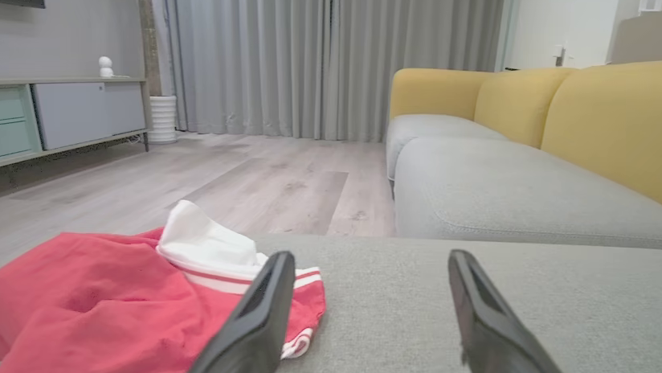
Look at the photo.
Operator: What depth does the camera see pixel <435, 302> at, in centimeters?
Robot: 32.6 cm.
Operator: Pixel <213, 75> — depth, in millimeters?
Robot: 3873 mm.
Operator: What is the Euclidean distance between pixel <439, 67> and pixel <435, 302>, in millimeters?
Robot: 3615 mm.
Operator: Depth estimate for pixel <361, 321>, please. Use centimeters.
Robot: 30.3 cm.
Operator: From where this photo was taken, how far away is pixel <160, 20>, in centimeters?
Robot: 376.4 cm.
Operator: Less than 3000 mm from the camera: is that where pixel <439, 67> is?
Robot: No.
